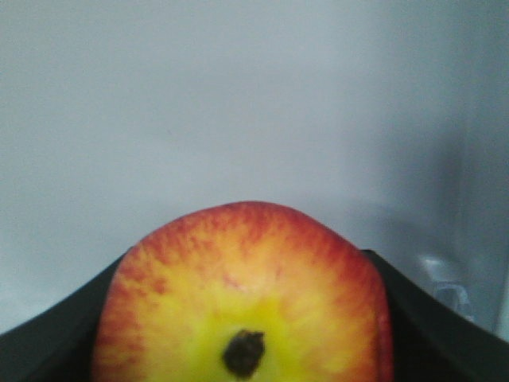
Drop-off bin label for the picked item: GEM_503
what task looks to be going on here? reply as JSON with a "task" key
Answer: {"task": "grasping or holding a fruit"}
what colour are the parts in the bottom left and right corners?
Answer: black
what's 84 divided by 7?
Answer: 12
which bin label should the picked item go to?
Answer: GEM_503
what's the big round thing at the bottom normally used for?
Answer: eating
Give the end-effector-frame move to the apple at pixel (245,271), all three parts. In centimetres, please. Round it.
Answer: Estimate: 0 centimetres to the left, 3 centimetres up and 3 centimetres back.
